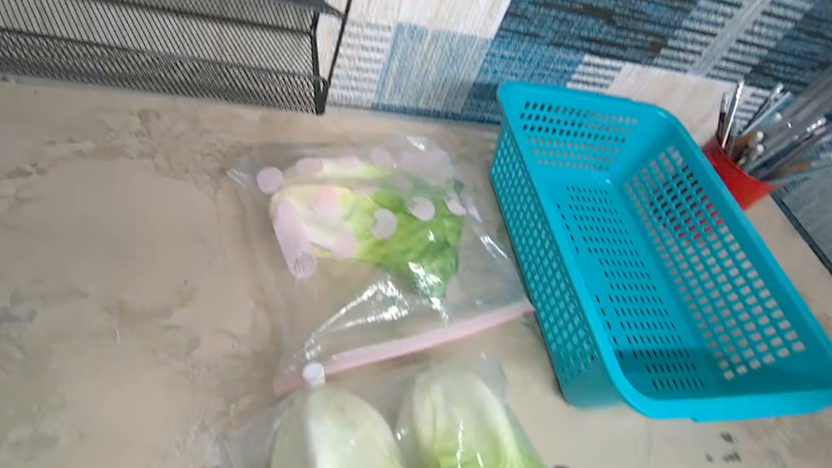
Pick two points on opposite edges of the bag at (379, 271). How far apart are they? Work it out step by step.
Physical size ≈ 18.6 cm
Edges: (341, 146), (405, 354)
Size in pixels = √((405 − 341)² + (354 − 146)²) = 218 px
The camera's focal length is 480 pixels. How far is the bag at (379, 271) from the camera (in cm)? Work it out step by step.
Distance from the camera = focal length × physical size / size in pixels = 480 × 18.6 / 218 = 41.0 cm
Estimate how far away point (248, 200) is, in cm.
46.9
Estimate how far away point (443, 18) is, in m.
0.555
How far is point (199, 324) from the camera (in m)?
0.386
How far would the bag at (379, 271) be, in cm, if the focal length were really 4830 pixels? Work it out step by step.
Distance from the camera = focal length × physical size / size in pixels = 4830 × 18.6 / 218 = 412.1 cm
